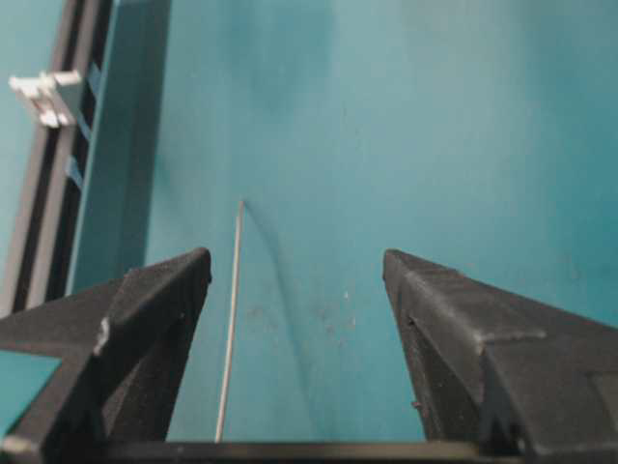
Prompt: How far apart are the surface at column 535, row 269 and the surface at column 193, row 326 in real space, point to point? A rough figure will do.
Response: About 20 cm, straight-line.

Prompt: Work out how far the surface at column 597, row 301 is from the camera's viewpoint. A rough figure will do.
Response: The camera is 29 cm from the surface at column 597, row 301.

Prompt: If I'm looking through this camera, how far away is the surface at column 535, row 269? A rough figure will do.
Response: 29 cm.

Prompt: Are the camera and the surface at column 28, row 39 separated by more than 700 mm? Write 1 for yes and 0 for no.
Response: 0

